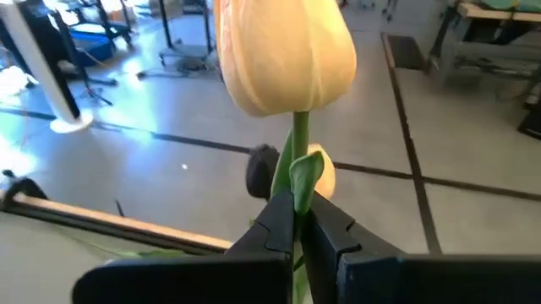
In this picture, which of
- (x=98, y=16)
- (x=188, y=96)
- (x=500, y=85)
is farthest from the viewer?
(x=98, y=16)

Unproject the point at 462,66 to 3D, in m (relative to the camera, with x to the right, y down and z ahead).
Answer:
(1.941, -0.894, 2.827)

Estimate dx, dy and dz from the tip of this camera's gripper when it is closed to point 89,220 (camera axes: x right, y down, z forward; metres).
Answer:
(-0.376, 0.116, 0.422)

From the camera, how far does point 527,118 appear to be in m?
2.427

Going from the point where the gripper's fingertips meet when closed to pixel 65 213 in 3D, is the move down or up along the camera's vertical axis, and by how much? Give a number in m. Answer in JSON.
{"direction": "down", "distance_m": 0.103}

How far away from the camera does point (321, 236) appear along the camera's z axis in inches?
2.87

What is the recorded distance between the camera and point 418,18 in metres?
4.936

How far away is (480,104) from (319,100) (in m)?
3.456

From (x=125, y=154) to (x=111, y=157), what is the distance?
9.7 centimetres

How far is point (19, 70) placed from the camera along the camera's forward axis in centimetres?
280.2

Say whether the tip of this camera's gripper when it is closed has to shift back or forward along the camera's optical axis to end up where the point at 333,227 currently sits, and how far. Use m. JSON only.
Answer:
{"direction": "back", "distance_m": 0.038}

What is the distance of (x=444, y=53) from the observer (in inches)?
117.13

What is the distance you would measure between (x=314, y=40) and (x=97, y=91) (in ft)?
10.774

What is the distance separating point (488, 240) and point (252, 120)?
185.7cm

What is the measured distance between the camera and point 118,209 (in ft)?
5.348

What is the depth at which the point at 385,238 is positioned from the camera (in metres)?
1.536

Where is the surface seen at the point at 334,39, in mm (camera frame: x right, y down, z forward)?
(18, -35, 84)

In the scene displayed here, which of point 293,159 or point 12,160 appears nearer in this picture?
point 293,159

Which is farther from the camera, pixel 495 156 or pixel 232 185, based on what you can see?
pixel 495 156

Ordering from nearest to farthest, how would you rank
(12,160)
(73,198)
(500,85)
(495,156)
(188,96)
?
(73,198) < (12,160) < (495,156) < (188,96) < (500,85)

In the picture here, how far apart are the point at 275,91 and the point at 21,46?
100.33 inches

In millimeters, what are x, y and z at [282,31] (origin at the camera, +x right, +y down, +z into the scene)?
(2, -36, 81)

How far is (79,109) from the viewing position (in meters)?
2.334

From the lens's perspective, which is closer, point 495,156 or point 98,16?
point 495,156

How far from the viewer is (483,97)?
9.556 ft

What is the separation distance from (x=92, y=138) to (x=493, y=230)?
2.860 meters

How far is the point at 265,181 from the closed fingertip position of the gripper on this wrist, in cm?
12.0
